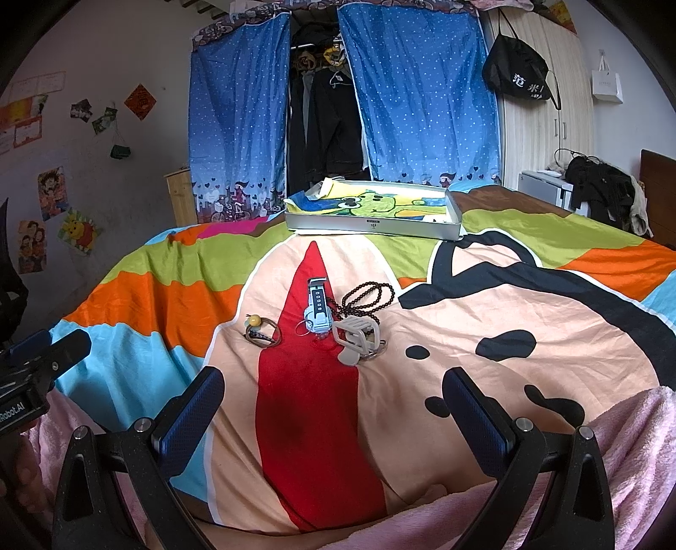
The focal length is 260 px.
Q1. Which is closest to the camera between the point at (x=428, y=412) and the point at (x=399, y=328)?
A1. The point at (x=428, y=412) is closer.

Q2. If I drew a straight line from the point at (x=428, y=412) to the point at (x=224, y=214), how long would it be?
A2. I get 1439mm.

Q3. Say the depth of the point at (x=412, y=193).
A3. Depth: 623mm.

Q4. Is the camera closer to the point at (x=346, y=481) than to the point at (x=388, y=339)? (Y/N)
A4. Y

